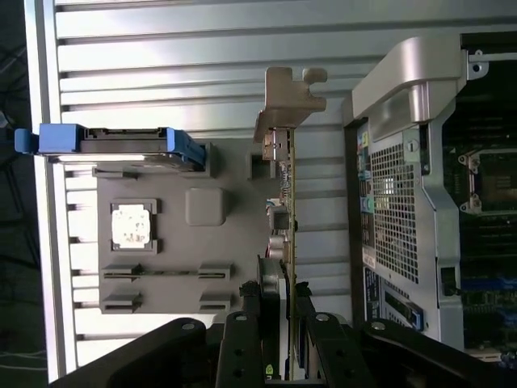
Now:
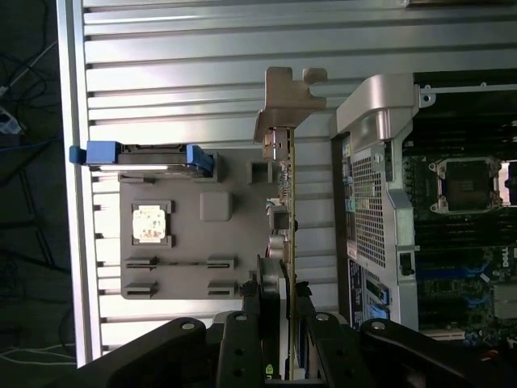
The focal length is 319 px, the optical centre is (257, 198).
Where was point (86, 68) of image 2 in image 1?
[58, 44]
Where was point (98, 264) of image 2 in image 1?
[73, 273]
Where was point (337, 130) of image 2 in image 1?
[353, 115]
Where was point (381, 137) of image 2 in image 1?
[416, 119]
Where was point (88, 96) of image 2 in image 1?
[60, 77]
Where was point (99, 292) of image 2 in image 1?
[75, 305]
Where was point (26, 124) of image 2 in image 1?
[13, 117]
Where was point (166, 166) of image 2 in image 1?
[143, 156]
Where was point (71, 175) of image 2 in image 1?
[41, 169]
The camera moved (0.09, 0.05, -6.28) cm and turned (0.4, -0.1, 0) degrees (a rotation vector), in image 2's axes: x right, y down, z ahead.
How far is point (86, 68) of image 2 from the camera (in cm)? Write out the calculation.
Match in image 1: (58, 44)
Lens distortion: small
Corrected for the turn = (58, 44) rotated by (-0.4, 0.1, 0) degrees = (59, 47)
Parallax in x = 59 - 86 = -27 px
Pixels from centre = 59 - 257 = -198 px
Depth = (focal length · move right - pixels from centre · move ahead) / parallax = (319 · 0.09 - (-198) · (-6.28)) / (-27) = (28.71 - 1243.44) / (-27) = -1214.73 / (-27) = 45.0 cm
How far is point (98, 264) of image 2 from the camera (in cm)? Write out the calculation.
Match in image 1: (73, 273)
Lens distortion: small
Corrected for the turn = (73, 273) rotated by (-0.4, 0.1, 0) degrees = (73, 275)
Parallax in x = 73 - 98 = -25 px
Pixels from centre = 73 - 257 = -184 px
Depth = (focal length · move right - pixels from centre · move ahead) / parallax = (319 · 0.09 - (-184) · (-6.28)) / (-25) = (28.71 - 1155.52) / (-25) = -1126.81 / (-25) = 45.1 cm
